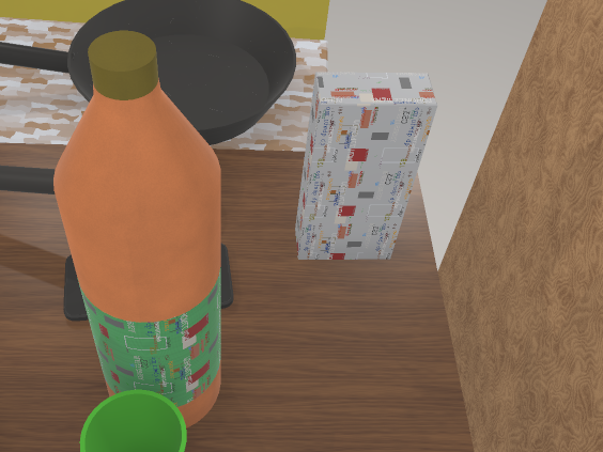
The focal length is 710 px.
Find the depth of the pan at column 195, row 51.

82.0 cm.

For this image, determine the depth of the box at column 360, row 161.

55.0 cm.

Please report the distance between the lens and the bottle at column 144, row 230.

34.6 cm.

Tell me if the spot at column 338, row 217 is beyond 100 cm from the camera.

No.

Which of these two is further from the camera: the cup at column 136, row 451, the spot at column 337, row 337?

The spot at column 337, row 337.

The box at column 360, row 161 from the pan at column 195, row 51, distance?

35.2 cm.

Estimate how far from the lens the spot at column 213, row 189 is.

36.8 cm.

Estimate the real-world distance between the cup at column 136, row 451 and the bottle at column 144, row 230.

22.1 cm.

